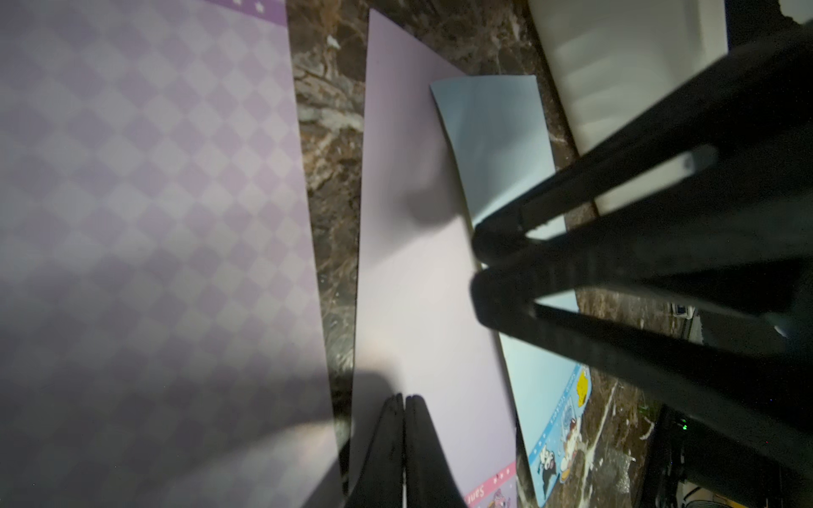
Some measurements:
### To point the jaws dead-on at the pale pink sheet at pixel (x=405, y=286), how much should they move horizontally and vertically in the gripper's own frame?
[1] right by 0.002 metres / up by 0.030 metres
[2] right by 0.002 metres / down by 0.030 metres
1

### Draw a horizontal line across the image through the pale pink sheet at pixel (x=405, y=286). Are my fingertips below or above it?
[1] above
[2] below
2

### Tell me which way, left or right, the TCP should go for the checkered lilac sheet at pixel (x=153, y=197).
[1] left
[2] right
1

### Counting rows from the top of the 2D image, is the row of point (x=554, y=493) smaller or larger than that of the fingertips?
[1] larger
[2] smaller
1

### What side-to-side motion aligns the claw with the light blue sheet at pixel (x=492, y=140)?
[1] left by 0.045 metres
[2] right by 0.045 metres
2

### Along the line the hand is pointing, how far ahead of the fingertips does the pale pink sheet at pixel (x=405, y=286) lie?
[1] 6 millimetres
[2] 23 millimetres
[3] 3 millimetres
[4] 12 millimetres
2

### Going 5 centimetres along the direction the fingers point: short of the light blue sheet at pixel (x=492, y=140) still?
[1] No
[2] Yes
2

